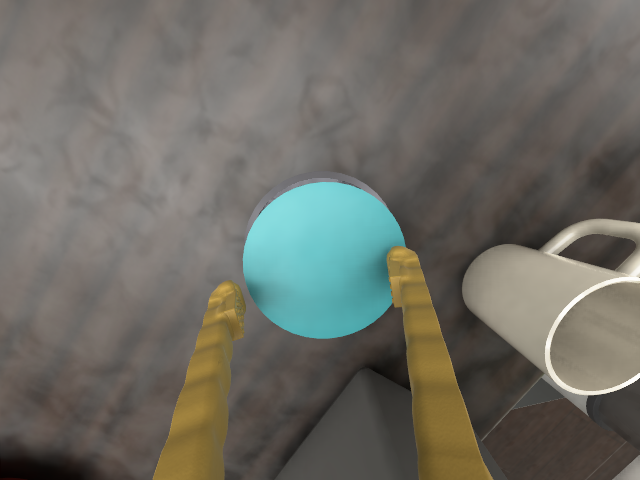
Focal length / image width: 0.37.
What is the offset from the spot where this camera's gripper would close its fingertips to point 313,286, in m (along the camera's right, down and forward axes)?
(-0.001, 0.004, -0.002)

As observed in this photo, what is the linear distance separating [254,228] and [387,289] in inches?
3.85

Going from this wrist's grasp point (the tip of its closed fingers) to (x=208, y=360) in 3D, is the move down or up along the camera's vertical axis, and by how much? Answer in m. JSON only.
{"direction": "down", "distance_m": 0.019}

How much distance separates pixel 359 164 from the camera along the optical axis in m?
0.20

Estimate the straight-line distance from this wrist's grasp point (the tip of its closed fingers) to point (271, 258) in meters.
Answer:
0.03

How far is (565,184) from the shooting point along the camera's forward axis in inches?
8.28

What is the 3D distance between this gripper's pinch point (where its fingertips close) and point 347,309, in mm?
31

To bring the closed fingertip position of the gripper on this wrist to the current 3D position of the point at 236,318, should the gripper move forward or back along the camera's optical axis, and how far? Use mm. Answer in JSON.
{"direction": "back", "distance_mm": 37}

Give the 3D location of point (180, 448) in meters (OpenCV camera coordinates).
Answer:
(-0.035, 0.052, 0.064)

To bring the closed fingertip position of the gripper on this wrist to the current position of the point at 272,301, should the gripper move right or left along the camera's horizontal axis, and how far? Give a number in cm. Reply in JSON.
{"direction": "left", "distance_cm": 2.9}

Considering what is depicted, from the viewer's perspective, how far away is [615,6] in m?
0.18

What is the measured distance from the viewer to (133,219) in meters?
0.20

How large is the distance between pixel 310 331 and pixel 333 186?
0.10 meters

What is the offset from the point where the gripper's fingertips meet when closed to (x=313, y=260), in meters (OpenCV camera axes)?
(-0.001, -0.014, -0.006)

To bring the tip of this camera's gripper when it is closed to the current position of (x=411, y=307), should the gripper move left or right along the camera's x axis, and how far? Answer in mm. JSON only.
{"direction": "right", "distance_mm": 41}

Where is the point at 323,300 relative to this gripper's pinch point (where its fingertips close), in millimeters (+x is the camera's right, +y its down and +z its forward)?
(6, 14, 1)

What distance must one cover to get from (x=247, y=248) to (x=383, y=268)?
0.297 feet

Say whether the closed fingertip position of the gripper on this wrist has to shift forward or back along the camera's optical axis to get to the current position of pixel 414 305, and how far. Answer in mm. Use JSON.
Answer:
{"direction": "back", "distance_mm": 67}

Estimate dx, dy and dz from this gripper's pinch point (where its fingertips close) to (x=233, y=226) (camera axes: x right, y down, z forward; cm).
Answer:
(-6.5, -3.8, 3.0)

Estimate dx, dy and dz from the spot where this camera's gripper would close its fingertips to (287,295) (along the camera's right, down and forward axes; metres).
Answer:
(-0.018, 0.010, -0.001)
